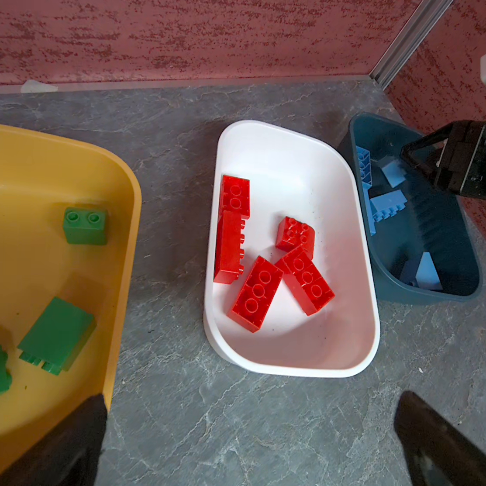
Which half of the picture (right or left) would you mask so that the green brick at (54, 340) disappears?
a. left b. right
a
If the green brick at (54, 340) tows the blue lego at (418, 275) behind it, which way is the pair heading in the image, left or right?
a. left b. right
a
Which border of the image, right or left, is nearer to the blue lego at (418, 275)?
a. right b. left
a
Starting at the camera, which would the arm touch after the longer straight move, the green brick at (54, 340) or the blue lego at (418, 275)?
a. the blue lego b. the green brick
a
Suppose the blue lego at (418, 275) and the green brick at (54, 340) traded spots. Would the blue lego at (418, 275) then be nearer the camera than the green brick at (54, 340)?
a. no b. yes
b
